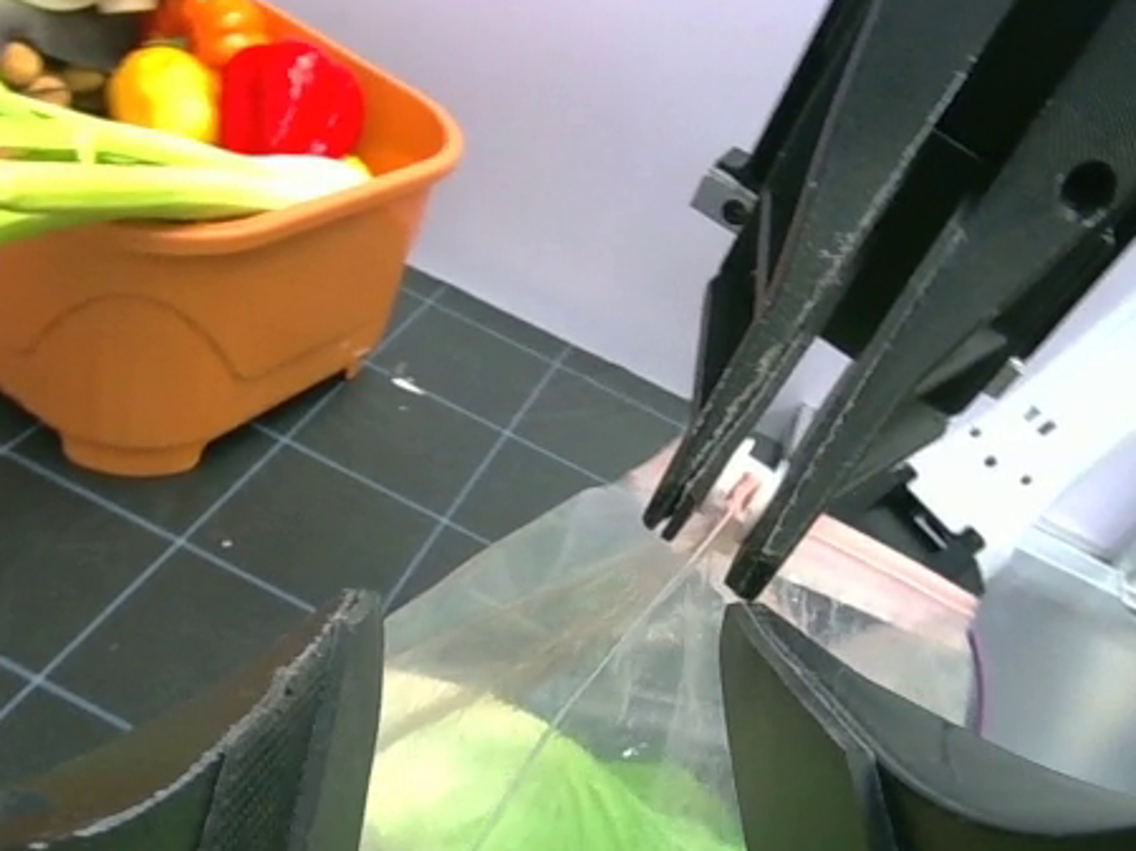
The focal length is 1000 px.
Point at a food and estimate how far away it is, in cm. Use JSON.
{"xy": [294, 102], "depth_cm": 55.4}
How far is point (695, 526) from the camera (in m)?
0.171
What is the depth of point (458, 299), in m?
0.773
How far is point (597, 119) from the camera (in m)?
0.713
